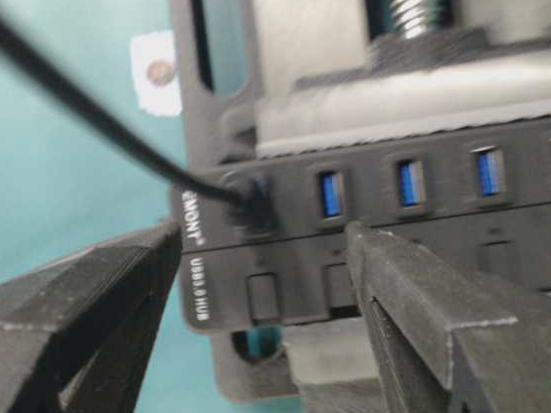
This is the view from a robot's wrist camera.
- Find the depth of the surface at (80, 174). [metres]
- 0.241m
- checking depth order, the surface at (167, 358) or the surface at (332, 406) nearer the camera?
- The surface at (332, 406)
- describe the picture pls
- A close-up from above shows two dark gripper fingers over a black USB 3.0 hub held in a grey frame, with a black cable running to its left end and blue ports to the right.
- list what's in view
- A black USB hub with a cable at one port, two dark gripper fingers, a grey frame with a metal spring or screw, and a white patch with a brown dot on a teal surface.
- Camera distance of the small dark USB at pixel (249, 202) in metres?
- 0.164m
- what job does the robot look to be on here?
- Plugging or unplugging a USB cable
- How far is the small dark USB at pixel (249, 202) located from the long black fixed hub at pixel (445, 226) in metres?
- 0.052m
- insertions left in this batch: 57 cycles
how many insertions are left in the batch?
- 57 cycles
